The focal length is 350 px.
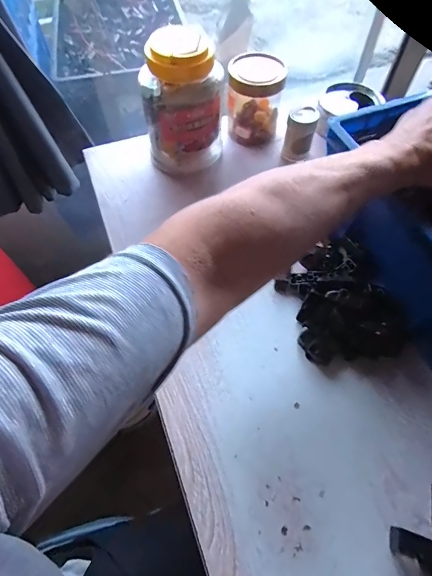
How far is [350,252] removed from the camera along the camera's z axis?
450 millimetres

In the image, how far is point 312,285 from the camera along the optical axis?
427 mm

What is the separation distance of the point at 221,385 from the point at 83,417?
0.232 m

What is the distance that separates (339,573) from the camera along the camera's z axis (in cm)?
30.7

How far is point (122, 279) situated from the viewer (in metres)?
0.202

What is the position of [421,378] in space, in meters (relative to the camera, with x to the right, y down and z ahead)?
(0.225, 0.099, 0.383)

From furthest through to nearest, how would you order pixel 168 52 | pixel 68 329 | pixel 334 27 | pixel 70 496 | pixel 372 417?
1. pixel 334 27
2. pixel 70 496
3. pixel 168 52
4. pixel 372 417
5. pixel 68 329

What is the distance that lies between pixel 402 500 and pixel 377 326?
17.0 centimetres

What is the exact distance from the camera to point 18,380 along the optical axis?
0.154 metres

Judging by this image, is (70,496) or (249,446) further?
(70,496)

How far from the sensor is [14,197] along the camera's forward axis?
24.35 inches

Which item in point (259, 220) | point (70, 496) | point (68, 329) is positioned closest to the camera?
point (68, 329)

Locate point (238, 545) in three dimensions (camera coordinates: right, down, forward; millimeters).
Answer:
(20, 233, 317)

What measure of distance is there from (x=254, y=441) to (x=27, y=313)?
0.877ft

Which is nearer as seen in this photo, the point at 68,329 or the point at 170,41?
the point at 68,329

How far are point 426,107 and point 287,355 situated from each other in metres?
0.292

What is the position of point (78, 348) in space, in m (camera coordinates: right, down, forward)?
(-0.068, 0.030, 0.174)

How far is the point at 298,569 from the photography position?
0.307 metres

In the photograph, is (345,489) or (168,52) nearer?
(345,489)

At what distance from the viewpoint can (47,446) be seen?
0.161 meters

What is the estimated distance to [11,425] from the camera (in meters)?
0.147

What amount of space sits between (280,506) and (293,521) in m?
0.016
